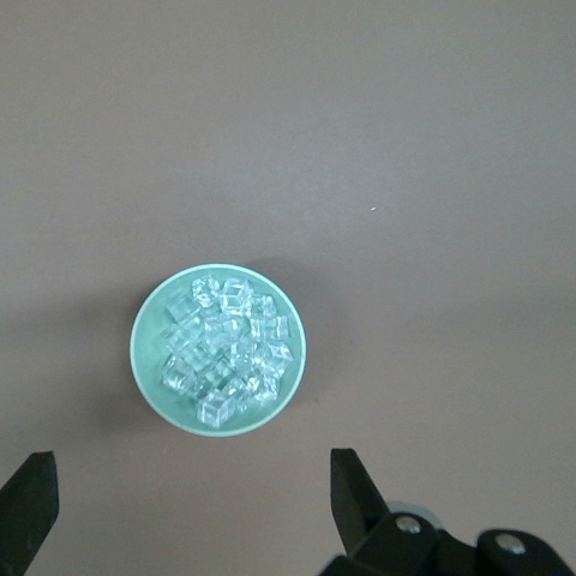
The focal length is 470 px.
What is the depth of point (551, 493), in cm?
41.6
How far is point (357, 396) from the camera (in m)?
0.41
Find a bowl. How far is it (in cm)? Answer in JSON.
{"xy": [148, 353], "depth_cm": 36.1}
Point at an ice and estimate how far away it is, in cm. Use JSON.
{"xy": [204, 287], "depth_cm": 36.1}
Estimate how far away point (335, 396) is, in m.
0.41
